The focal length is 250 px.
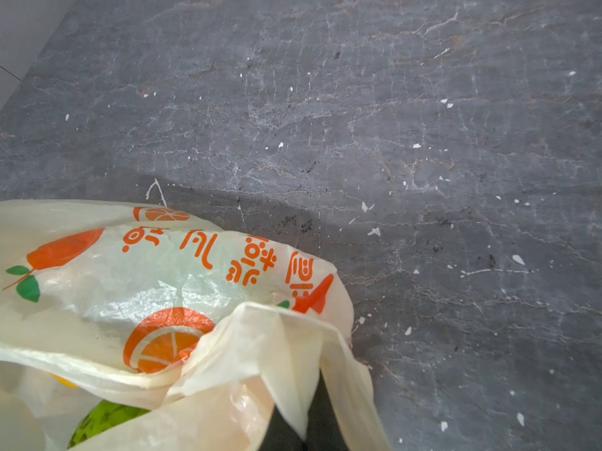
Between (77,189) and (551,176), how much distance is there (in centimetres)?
50.7

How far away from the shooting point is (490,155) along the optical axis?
0.23 m

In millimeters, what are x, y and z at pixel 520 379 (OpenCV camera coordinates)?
(158, 104, 178)

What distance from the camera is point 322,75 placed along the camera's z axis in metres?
0.29

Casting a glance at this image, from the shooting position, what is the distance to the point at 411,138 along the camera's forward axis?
0.806 feet

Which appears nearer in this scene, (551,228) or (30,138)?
(551,228)

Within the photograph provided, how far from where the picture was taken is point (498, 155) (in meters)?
0.22

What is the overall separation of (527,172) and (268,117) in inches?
10.09

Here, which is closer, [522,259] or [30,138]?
[522,259]

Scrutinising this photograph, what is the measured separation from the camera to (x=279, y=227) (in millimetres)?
250

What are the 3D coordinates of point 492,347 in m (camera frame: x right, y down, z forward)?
(0.144, 0.086, 0.186)

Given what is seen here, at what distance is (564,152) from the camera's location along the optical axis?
212 millimetres

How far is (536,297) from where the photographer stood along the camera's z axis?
18.9 centimetres

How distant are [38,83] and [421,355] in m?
0.63

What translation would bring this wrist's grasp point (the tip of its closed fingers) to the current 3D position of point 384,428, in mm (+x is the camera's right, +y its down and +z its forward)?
(62, 92, 93)

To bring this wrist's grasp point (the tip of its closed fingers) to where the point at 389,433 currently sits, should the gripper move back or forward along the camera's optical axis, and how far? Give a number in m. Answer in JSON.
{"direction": "forward", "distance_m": 0.092}

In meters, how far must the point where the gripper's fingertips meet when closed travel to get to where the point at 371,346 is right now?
0.13

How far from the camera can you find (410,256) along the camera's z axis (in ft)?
0.71

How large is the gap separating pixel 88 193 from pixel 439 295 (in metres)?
0.40

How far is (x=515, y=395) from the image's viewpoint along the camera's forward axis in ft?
0.58

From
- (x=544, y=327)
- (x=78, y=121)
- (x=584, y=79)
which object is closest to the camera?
(x=544, y=327)

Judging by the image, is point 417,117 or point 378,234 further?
point 417,117

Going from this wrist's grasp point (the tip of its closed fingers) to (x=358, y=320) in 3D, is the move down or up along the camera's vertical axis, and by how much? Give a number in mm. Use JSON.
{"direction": "down", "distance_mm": 24}

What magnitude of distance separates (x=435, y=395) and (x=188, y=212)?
0.28 meters

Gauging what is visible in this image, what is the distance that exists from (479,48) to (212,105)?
300mm

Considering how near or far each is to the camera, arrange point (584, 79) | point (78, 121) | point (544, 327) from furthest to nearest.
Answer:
point (78, 121), point (584, 79), point (544, 327)

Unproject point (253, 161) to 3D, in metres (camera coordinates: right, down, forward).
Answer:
(-0.052, -0.066, 0.278)
